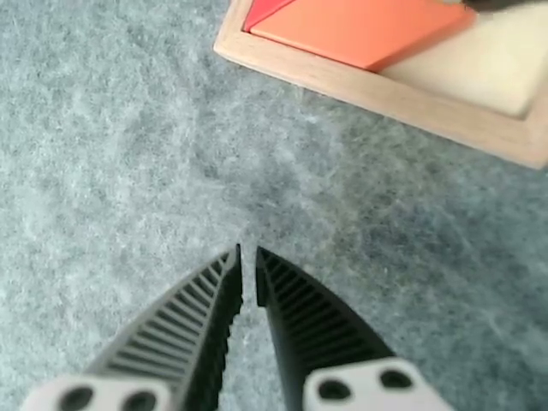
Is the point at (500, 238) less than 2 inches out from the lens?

No.

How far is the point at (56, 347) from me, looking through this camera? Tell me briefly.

Close to 7.6 inches.

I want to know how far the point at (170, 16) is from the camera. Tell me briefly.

6.8 inches or so.

